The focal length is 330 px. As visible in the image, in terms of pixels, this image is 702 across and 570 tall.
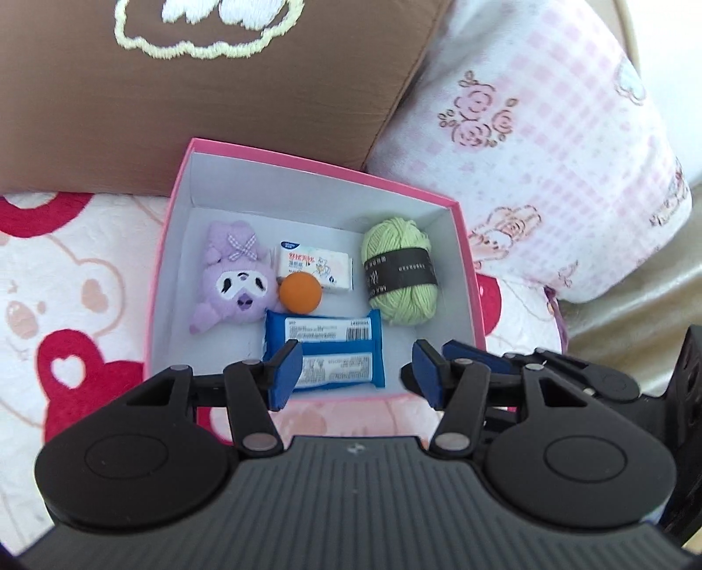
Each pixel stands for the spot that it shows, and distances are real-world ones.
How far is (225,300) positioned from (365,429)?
19.7 cm

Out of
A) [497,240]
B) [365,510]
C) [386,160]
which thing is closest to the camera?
[365,510]

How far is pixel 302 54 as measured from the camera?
0.207 m

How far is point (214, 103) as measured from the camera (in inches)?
8.68

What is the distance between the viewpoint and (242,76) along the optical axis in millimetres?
209

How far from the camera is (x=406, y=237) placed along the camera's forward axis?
345mm

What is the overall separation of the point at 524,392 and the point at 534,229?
0.403m

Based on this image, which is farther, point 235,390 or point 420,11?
point 420,11

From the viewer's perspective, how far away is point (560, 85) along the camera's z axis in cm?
23.4

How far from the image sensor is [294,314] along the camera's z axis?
312 mm

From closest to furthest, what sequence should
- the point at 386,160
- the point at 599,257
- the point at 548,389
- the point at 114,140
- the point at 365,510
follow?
the point at 365,510 → the point at 548,389 → the point at 114,140 → the point at 386,160 → the point at 599,257

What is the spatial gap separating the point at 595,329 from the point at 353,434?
77.5 cm

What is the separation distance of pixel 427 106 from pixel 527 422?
0.307 m

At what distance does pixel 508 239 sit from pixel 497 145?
166 mm

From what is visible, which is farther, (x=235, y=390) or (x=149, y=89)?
(x=149, y=89)

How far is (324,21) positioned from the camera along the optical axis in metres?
0.190

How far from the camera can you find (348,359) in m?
0.317

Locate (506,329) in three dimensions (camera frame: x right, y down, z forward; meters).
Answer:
(0.236, 0.093, 0.464)

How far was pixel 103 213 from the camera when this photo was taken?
27.2 centimetres

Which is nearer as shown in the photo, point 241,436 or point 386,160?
point 241,436

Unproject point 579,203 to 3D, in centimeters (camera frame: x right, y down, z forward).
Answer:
(31.4, -9.1, 36.9)

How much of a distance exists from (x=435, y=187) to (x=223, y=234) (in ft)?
0.748

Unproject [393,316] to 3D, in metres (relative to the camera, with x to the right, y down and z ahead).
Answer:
(0.043, 0.050, 0.343)
